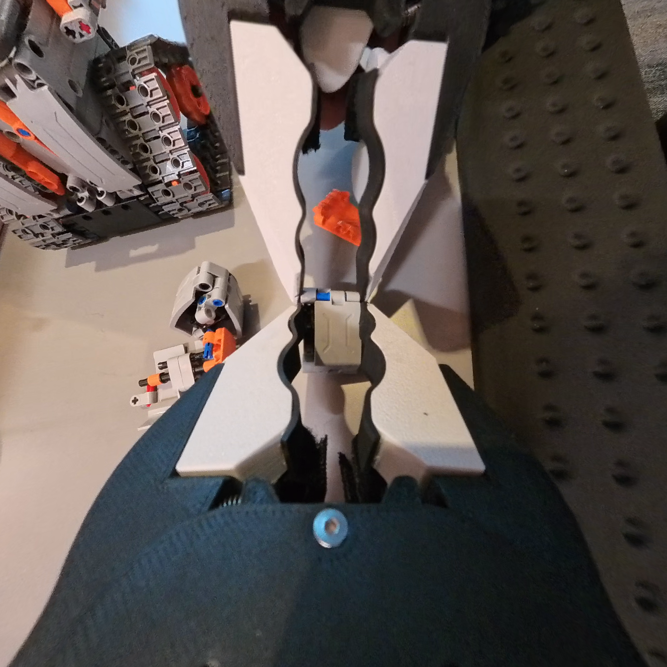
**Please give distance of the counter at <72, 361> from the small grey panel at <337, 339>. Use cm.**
21.3cm

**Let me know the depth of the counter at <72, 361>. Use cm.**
21.3cm

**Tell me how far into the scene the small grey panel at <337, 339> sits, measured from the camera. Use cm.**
14.3cm

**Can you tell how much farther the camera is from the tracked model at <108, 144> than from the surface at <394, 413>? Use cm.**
9.1cm

